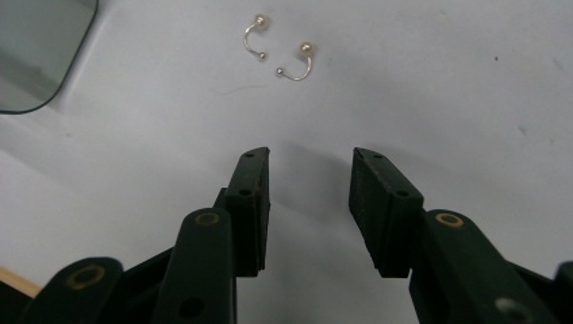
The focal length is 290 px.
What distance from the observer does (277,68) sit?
0.378 ft

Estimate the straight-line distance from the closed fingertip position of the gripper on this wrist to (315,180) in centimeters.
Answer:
0.7

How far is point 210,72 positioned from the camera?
0.117 m

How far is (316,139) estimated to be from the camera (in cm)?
11.7

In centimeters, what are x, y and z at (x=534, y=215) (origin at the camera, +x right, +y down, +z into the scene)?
(9.8, 2.1, 11.5)

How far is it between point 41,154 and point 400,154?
5.86 inches

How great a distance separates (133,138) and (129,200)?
0.026 meters

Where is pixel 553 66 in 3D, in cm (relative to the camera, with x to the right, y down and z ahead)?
(10.1, -3.6, 11.0)

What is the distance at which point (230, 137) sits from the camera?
119mm

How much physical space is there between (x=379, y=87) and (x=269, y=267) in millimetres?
86

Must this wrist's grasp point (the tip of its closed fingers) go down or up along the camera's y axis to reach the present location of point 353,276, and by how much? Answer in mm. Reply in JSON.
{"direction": "down", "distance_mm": 41}

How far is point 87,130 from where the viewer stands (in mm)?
121

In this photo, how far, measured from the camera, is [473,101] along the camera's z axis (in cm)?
11.2

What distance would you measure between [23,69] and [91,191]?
0.056m

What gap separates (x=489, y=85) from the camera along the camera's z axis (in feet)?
0.366

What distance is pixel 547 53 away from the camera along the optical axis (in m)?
0.110

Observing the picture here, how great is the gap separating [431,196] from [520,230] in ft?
0.125

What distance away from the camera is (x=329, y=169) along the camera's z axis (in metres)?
0.118

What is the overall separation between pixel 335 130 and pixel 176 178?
0.223ft

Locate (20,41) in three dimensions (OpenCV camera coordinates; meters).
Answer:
(-0.107, -0.049, 0.119)

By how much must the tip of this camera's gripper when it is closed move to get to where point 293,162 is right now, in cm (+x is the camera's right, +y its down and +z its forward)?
(-0.6, -0.6, 0.6)

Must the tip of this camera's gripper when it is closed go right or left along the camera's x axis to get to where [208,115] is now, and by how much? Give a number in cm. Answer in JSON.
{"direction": "left", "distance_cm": 4.0}
